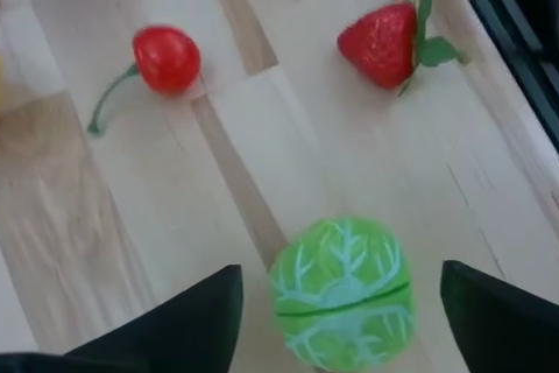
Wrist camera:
Which of the red strawberry at (375,41) or the green toy fruit at (344,309) survives longer if the picture is cropped downward from its top?
[1] the red strawberry [2] the green toy fruit
2
Hooking the red strawberry at (375,41) and towing it leftward across the picture would take it which way, toward the centre or away from the centre?
[1] toward the centre [2] away from the centre
1
If y coordinates were measured upward from the bottom edge of the photo, which of the green toy fruit at (344,309) or the red strawberry at (375,41) would have the smaller y?
[1] the red strawberry [2] the green toy fruit
2
